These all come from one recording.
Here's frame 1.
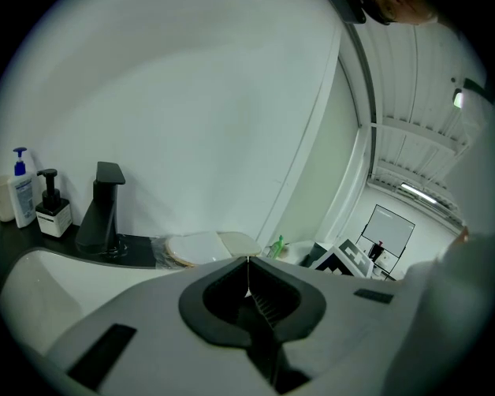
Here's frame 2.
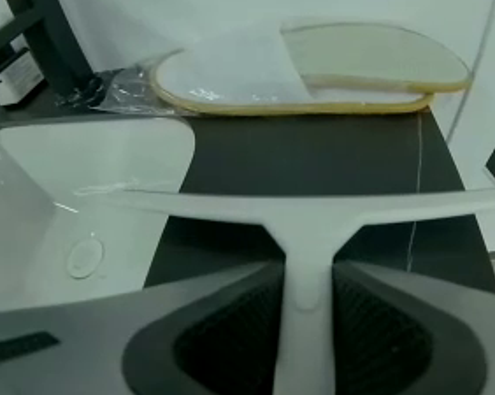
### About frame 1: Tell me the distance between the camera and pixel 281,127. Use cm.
36.9

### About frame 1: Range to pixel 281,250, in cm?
103.6

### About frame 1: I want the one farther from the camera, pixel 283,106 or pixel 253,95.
pixel 283,106

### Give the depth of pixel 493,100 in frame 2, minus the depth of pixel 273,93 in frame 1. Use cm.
-6.3

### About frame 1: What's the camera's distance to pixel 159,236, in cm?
28.2

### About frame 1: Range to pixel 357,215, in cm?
311.9

